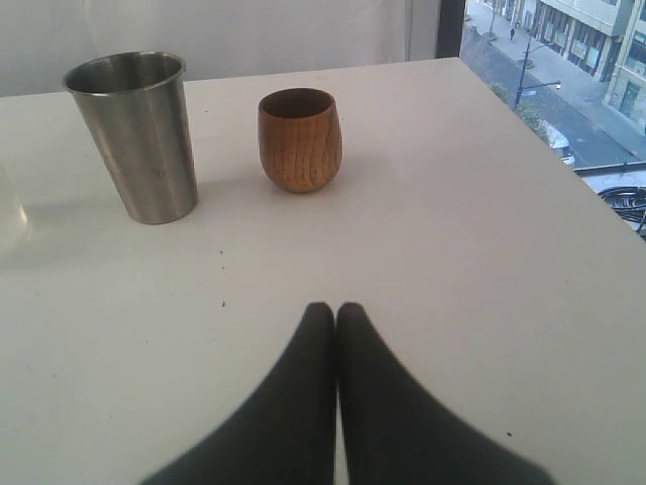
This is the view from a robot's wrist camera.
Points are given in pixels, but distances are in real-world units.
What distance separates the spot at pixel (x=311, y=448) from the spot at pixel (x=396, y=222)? Estimated: 0.383m.
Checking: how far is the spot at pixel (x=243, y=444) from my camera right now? Close to 0.064m.
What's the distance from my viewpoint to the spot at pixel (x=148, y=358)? 0.328m.
